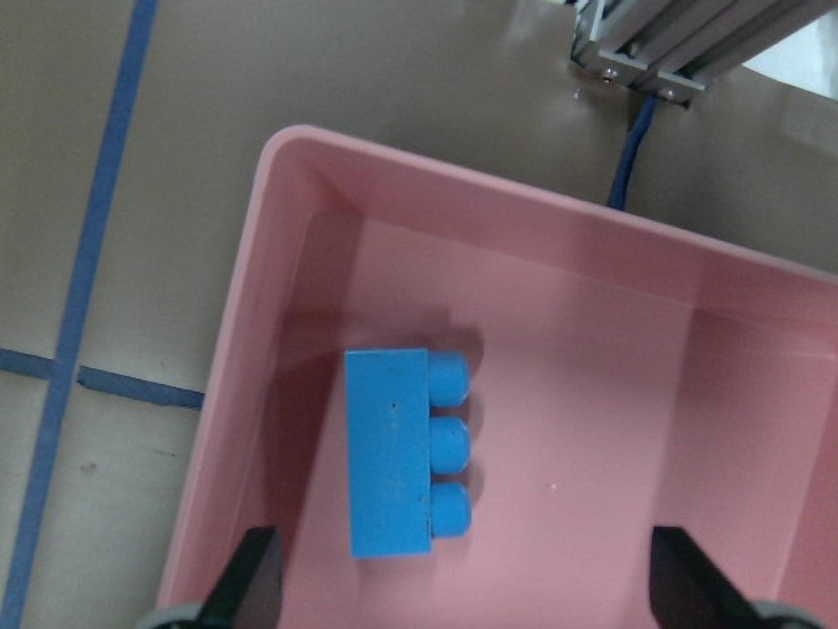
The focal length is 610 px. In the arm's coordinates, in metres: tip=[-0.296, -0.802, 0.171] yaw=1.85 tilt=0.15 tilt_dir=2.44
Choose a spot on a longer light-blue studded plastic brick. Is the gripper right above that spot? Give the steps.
Longer light-blue studded plastic brick: at (400, 444)
Spot straight below the gripper: (416, 434)
Offset right in the picture ~ -0.007 m
Offset up in the picture ~ -0.004 m
Picture right, in the arm's axes = (cos(yaw), sin(yaw)) = (cos(1.85), sin(1.85)) = (-0.276, 0.961)
Picture up, in the arm's axes = (-sin(yaw), cos(yaw)) = (-0.961, -0.276)
Move = offset right * picture right + offset up * picture up = -0.007 * (-0.276, 0.961) + (-0.004) * (-0.961, -0.276) = (0.006, -0.006) m
Target = tip + move = (-0.296, -0.802) + (0.006, -0.006) = (-0.290, -0.808) m
Distance to move = sqrt(0.006**2 + (-0.006)**2) = 0.008 m
Lined up (within 0.02 m)? 0.008 < 0.02, so yes
